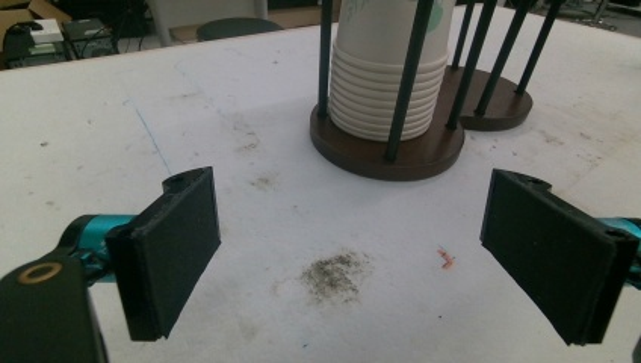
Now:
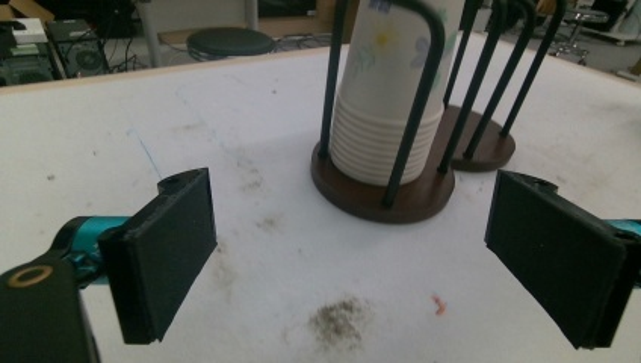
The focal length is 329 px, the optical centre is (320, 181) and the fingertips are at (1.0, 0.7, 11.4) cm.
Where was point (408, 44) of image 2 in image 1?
out of view
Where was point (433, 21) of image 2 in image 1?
out of view
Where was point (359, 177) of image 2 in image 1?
[358, 133]
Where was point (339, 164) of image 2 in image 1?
[338, 120]
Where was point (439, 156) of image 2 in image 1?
[446, 113]
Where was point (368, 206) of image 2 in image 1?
[368, 162]
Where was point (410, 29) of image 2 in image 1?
out of view
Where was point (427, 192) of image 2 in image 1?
[433, 148]
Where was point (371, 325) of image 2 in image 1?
[369, 279]
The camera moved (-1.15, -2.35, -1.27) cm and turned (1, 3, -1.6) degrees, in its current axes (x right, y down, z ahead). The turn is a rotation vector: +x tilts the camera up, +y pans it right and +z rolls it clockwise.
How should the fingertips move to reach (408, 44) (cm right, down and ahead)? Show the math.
In image 1: out of view, so can't triangulate
Depth by eye ≈ 17.2 cm
Right of the camera = (x - centre x) × depth / focal length = (408 - 320) × 17.2 / 329 = 4.6 cm
Down from the camera = (y - centre y) × depth / focal length = (44 - 181) × 17.2 / 329 = -7.2 cm
From the fingertips = (right, down, depth) - fingertips = (4.6, -7.2, 17.2) - (1.0, 0.7, 11.4) = (3.6, -7.9, 5.8) cm
If I closed now, would that point be between the fingertips? no
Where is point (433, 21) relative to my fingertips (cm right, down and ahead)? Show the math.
In image 1: out of view, so can't triangulate
Depth by eye ≈ 14.3 cm
Right of the camera = (x - centre x) × depth / focal length = (433 - 320) × 14.3 / 329 = 4.9 cm
Down from the camera = (y - centre y) × depth / focal length = (21 - 181) × 14.3 / 329 = -7.0 cm
From the fingertips = (right, down, depth) - fingertips = (4.9, -7.0, 14.3) - (1.0, 0.7, 11.4) = (3.9, -7.7, 2.9) cm
If I closed now, would that point be between the fingertips? no
